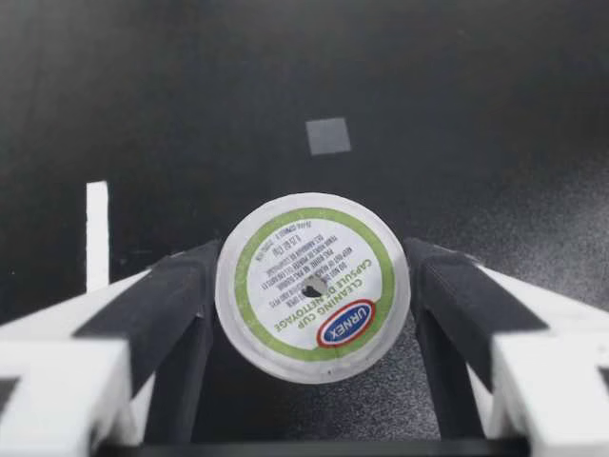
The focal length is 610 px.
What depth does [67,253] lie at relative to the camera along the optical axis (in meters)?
0.228

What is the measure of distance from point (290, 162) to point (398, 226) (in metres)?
0.050

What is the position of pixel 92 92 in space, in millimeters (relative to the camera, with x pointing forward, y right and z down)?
(252, -96, -55)

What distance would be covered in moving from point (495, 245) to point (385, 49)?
0.098 meters

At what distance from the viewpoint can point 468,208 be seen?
0.242 m

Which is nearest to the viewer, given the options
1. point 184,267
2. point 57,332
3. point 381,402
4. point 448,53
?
point 57,332

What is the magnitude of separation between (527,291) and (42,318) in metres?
0.064

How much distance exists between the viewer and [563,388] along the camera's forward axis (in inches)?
2.37

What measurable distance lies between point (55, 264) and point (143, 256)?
3.2 cm

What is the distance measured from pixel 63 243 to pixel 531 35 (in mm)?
217

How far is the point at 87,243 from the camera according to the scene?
0.755 feet

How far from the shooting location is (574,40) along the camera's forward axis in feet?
0.891

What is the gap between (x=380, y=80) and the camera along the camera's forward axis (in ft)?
0.853

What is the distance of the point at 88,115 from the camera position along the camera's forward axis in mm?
248

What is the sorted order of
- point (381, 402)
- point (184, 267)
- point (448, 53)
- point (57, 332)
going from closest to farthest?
point (57, 332) < point (184, 267) < point (381, 402) < point (448, 53)

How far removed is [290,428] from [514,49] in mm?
186

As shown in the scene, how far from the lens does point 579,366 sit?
6.3 centimetres

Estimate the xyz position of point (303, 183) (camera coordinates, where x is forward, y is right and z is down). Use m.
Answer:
(0.242, -0.008, -0.017)

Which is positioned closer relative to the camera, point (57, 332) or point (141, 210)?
point (57, 332)

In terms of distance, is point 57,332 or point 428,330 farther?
point 428,330

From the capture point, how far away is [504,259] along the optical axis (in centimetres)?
23.5

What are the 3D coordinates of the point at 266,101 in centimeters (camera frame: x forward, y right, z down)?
(25.4, -2.4, -5.2)

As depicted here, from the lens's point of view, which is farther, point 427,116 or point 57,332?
point 427,116
